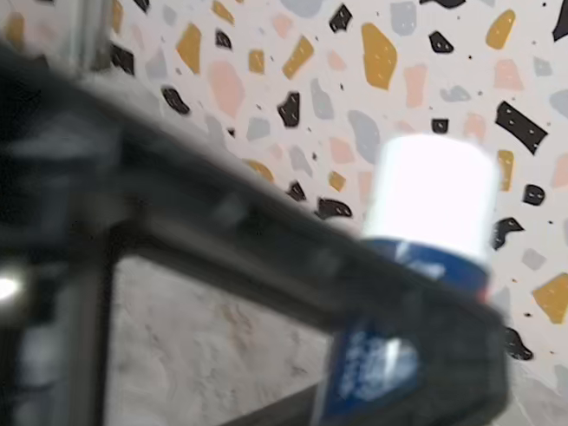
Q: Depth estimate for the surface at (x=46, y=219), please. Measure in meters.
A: Roughly 0.063 meters.
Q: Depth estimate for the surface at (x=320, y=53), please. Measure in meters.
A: Roughly 0.639 meters.
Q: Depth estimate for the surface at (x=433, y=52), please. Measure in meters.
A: Roughly 0.565 meters.
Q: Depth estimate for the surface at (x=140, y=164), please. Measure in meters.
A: Roughly 0.068 meters.
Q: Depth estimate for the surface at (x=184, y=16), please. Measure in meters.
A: Roughly 0.728 meters.
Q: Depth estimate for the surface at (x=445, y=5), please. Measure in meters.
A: Roughly 0.544 meters.
